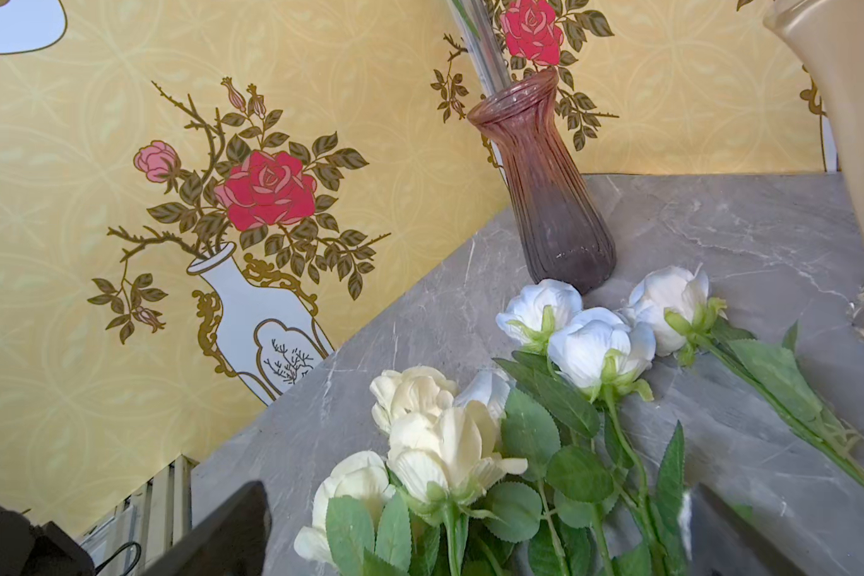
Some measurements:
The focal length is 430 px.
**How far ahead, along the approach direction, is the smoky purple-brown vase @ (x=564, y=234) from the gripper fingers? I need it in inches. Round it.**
14 inches

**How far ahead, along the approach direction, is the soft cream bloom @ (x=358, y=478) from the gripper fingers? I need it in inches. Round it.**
6 inches

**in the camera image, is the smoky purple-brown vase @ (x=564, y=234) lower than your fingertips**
no

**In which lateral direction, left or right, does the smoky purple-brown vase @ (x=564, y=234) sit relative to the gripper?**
right

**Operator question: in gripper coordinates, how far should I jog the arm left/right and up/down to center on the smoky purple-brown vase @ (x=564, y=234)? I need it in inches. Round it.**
4 inches to the right, 4 inches down

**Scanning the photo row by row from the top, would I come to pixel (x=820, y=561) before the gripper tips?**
no

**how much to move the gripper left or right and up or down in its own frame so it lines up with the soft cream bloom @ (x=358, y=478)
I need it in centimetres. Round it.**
8 centimetres to the left, 20 centimetres down

